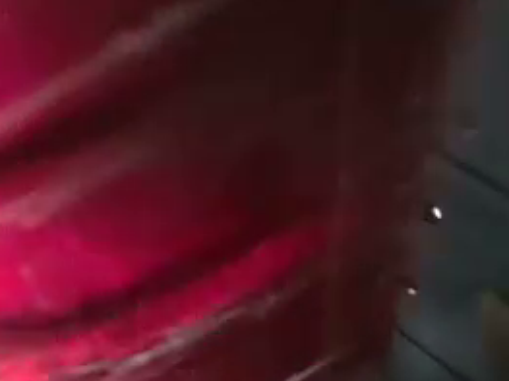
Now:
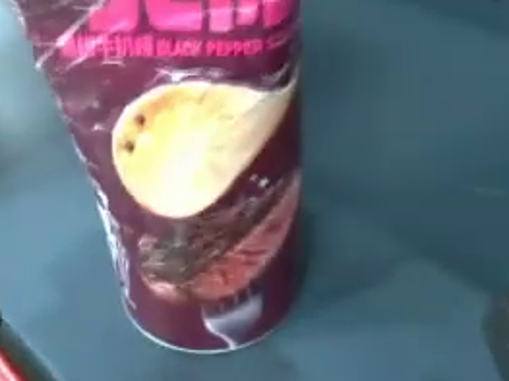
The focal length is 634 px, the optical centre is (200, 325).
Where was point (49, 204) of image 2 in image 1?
out of view
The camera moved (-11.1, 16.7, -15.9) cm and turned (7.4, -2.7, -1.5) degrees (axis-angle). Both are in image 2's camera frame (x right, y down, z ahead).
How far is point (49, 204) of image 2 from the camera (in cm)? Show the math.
Match in image 1: out of view, so can't triangulate
Depth: about 29.3 cm
